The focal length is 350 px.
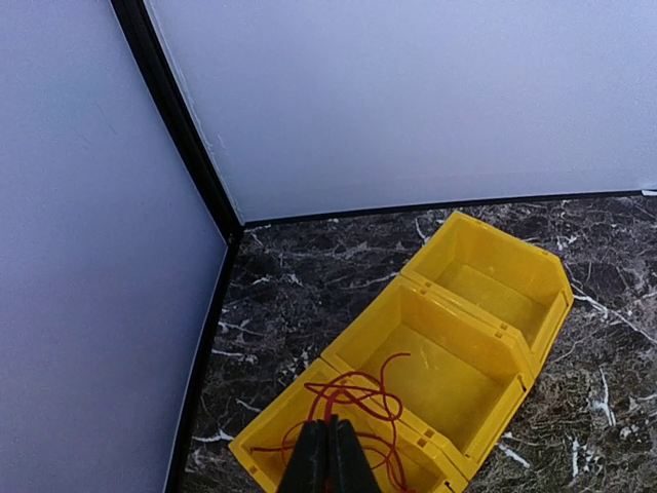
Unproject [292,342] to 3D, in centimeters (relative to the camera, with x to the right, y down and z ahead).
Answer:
(-3.4, 11.6, 42.3)

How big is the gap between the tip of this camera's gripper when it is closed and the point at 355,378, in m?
0.21

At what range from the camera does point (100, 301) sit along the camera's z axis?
12.40 inches

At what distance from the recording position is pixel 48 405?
0.733 feet

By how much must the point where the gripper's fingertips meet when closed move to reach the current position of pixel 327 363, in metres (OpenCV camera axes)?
(0.005, 0.051, 0.219)

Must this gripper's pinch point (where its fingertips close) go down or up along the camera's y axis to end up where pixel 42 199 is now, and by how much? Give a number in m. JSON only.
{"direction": "up", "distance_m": 0.097}

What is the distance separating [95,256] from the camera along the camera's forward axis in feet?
1.03

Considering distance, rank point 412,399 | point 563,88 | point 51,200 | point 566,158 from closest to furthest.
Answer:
point 51,200, point 412,399, point 563,88, point 566,158

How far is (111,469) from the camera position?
0.27 meters

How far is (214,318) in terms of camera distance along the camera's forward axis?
50.6 cm

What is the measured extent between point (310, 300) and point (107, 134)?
0.33 m

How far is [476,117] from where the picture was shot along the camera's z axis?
440 millimetres

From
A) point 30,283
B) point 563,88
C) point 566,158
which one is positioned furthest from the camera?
point 566,158

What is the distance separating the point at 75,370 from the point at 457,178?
1.850 feet

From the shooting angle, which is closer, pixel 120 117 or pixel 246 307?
pixel 120 117

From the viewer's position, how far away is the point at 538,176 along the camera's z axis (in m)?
0.50

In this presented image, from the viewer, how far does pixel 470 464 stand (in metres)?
0.25

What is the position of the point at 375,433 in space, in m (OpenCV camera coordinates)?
(0.055, 0.185, 0.315)

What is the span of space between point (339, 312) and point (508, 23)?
432mm

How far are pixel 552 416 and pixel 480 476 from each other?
0.328 feet

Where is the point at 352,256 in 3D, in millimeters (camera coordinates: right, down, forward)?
(46, 12, 498)

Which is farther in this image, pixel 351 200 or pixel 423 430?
pixel 351 200

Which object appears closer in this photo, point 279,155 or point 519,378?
point 519,378

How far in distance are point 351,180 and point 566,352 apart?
392mm

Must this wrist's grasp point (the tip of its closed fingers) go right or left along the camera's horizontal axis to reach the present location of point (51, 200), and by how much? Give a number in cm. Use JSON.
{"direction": "left", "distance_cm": 25.0}

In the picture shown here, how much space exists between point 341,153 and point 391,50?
0.563 feet

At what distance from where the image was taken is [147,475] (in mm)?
324
